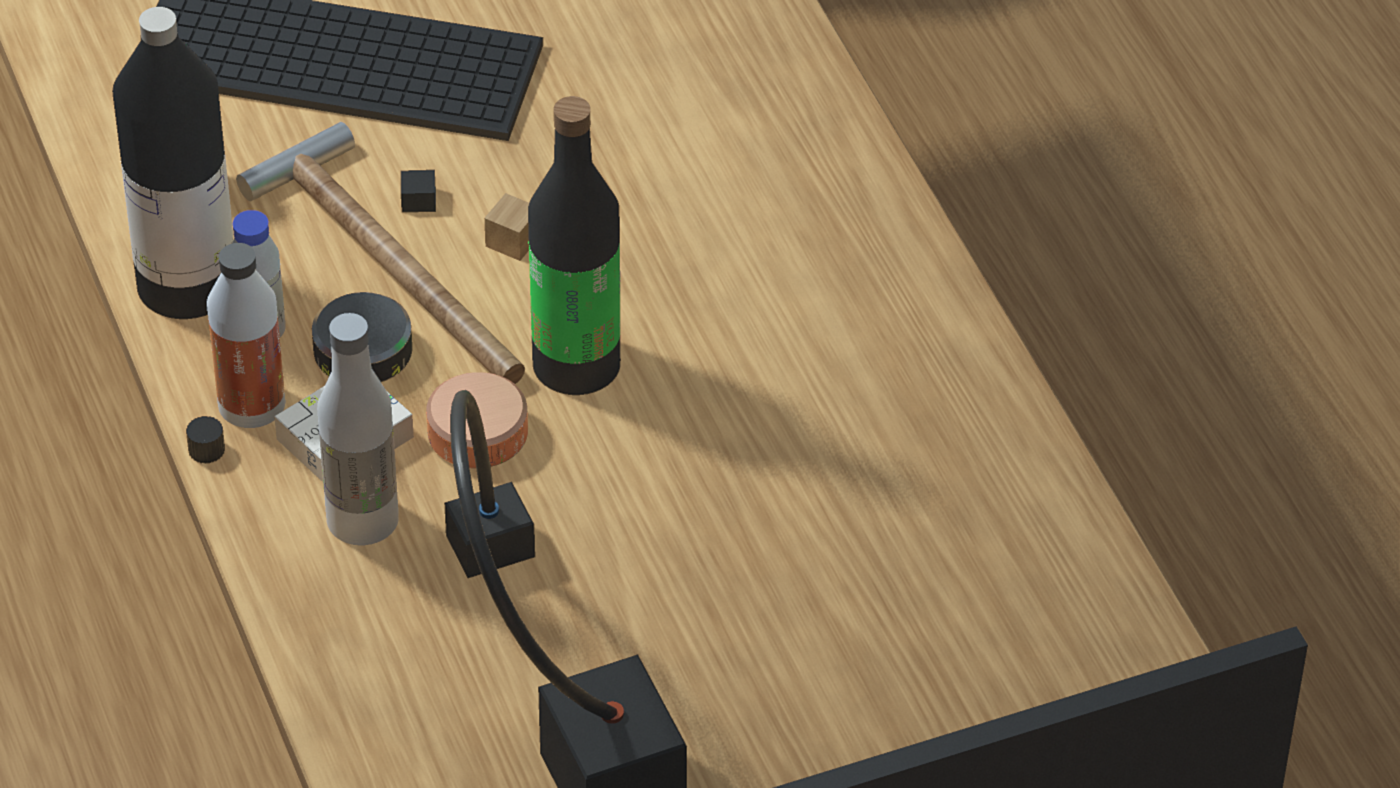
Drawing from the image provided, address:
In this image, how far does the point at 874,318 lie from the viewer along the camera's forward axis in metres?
3.778

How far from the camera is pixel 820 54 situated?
4.004 m

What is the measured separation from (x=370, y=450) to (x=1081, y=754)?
62.8 centimetres

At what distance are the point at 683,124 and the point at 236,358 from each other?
53.2 centimetres

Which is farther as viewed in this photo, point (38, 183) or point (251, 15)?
point (38, 183)

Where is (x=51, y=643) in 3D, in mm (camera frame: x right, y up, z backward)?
(-667, -257, -4482)

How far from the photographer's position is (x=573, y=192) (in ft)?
11.677

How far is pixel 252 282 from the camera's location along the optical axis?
358.4 cm

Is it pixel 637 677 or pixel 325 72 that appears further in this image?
pixel 325 72

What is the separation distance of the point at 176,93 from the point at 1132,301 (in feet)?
5.047

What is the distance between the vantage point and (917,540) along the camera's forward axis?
3.608 m

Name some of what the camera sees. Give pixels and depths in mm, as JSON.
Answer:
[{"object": "hammer", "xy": [376, 240], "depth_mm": 3803}, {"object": "bottle", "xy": [574, 263], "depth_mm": 3596}]

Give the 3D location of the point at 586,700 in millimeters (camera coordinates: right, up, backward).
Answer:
(-86, -233, -3311)

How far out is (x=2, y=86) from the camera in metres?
5.041

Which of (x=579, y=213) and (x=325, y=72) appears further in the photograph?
(x=325, y=72)

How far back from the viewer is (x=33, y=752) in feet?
14.392

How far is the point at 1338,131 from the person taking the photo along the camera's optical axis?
5010 mm

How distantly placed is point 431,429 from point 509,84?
434mm
